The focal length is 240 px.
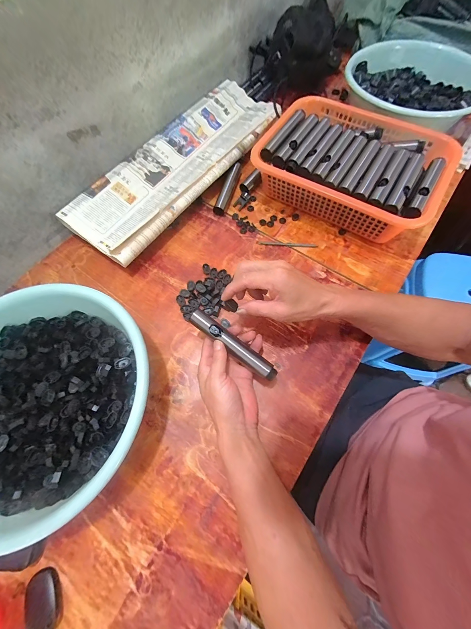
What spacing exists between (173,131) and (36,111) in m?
0.266

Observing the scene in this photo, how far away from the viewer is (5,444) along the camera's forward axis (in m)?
0.315

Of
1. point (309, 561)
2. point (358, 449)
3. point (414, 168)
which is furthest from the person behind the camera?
point (414, 168)

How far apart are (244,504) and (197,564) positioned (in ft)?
0.344

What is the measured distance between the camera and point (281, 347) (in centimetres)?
40.9

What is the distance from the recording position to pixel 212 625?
274mm

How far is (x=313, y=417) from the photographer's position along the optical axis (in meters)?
0.362

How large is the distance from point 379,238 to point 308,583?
52.2 cm

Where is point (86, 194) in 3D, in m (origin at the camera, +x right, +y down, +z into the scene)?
(-0.294, -0.235, 0.474)

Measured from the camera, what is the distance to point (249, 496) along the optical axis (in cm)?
28.3

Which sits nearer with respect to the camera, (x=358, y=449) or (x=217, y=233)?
(x=358, y=449)

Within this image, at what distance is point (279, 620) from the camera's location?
0.768 ft

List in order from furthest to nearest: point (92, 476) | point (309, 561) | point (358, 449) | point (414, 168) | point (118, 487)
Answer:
point (414, 168) → point (358, 449) → point (118, 487) → point (92, 476) → point (309, 561)

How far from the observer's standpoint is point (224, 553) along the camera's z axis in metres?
0.299

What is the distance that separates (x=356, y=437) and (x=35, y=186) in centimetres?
70.5

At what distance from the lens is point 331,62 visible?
2.219 ft

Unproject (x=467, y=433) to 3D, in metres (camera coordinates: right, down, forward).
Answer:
(0.258, 0.132, 0.268)

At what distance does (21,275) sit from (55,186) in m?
0.186

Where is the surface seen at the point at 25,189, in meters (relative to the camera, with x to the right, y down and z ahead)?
(-0.354, -0.210, 0.405)

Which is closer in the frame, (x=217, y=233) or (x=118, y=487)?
(x=118, y=487)

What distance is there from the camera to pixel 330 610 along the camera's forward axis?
236mm

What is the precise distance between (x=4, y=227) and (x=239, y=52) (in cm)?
68.7
